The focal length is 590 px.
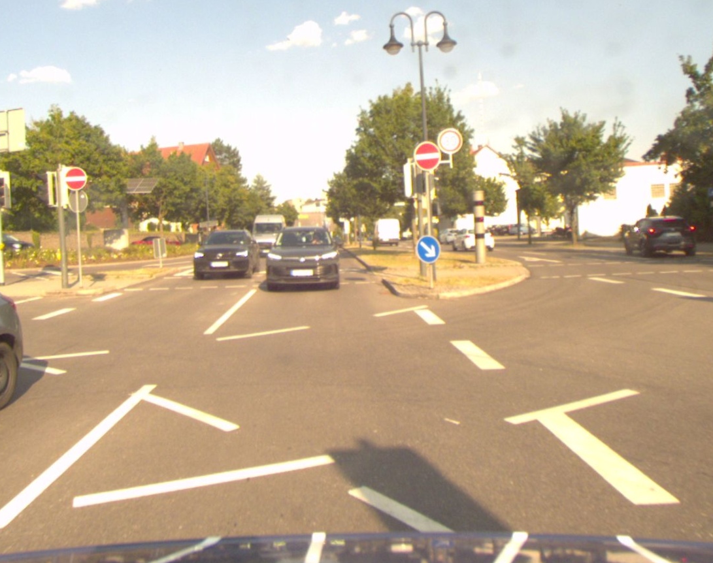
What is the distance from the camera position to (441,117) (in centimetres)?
2520

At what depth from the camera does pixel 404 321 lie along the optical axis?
422 inches

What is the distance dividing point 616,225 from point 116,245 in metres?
34.7

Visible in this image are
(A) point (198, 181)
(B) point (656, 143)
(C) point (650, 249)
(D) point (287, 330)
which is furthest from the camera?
(A) point (198, 181)

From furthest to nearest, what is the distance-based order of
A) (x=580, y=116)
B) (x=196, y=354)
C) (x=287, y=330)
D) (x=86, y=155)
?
1. (x=580, y=116)
2. (x=86, y=155)
3. (x=287, y=330)
4. (x=196, y=354)

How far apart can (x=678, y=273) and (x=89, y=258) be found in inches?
1073

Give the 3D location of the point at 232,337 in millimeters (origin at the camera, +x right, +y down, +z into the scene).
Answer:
(-2007, 871, 9394)

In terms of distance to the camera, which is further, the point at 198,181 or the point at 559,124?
the point at 198,181

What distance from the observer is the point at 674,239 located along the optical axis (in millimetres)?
23246

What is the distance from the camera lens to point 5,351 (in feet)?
17.1

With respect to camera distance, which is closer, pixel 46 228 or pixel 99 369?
pixel 99 369

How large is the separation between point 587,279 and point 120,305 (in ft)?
40.8

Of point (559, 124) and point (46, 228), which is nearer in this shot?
point (559, 124)

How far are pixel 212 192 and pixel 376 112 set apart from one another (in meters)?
28.4

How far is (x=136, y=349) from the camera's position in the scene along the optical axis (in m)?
8.65

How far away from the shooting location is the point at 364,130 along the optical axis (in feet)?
88.5

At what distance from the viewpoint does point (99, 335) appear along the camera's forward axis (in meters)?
9.87

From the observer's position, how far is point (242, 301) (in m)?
13.9

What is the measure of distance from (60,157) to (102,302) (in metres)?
18.1

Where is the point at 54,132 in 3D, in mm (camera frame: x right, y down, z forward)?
(-15917, -7833, 29621)

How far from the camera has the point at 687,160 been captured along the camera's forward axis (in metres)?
24.3

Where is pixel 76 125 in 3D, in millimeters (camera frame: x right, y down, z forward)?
(-15017, -8343, 30143)

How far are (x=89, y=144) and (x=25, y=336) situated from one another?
22543 mm
